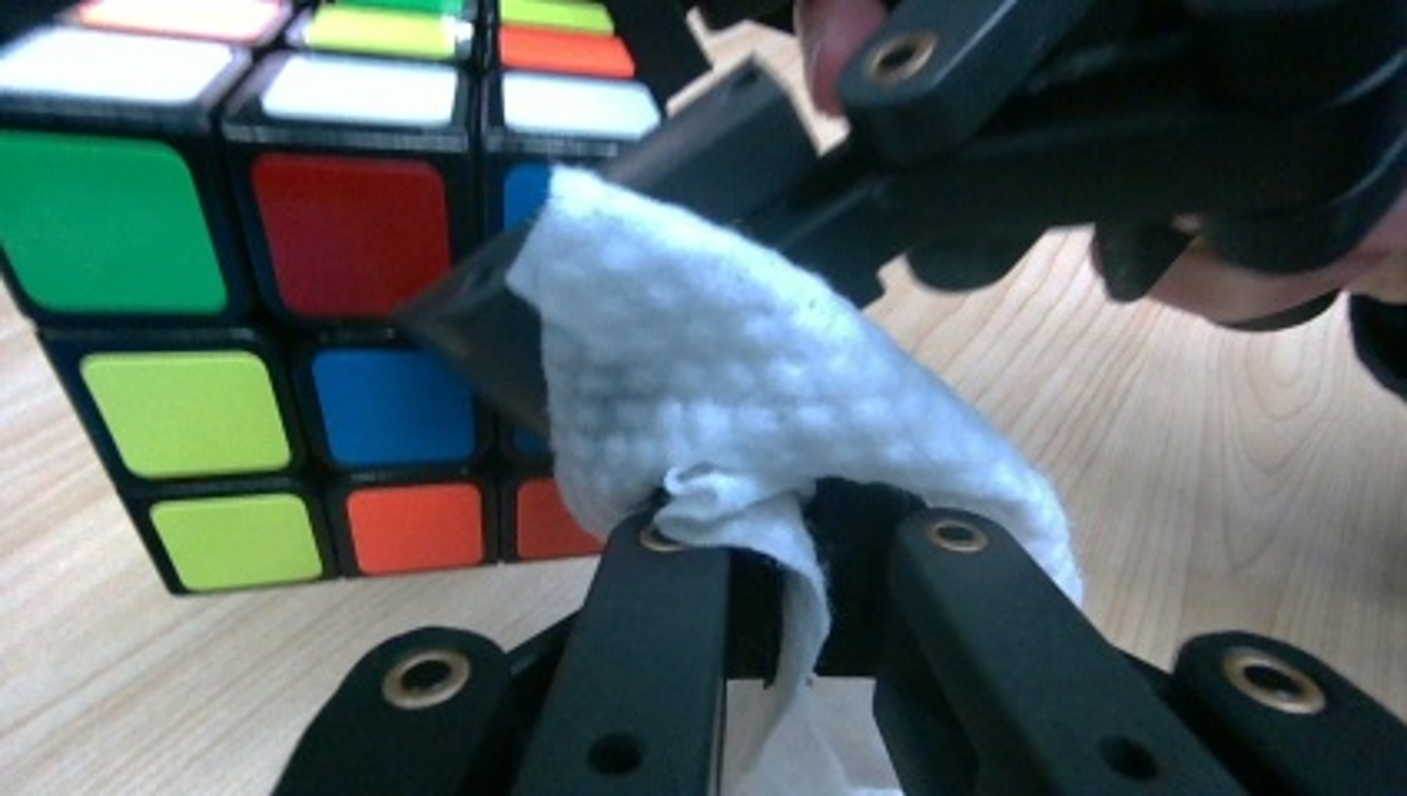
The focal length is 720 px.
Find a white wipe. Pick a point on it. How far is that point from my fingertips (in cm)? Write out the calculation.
Where the fingertips would meet: at (765, 446), depth ≈ 11.4 cm
White wipe: at (731, 366), depth ≈ 6.7 cm
Forward = object depth − fingertip depth = 6.7 − 11.4 = -4.7 cm
Right of the fingertips ≈ -0.7 cm
Down from the fingertips ≈ -1.0 cm
Total distance = √(forward² + right² + down²) = √((-4.7)² + (-0.7)² + (-1.0)²) = 4.9 cm
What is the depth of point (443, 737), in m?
0.058
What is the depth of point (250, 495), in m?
0.064
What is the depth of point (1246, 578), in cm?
20.2
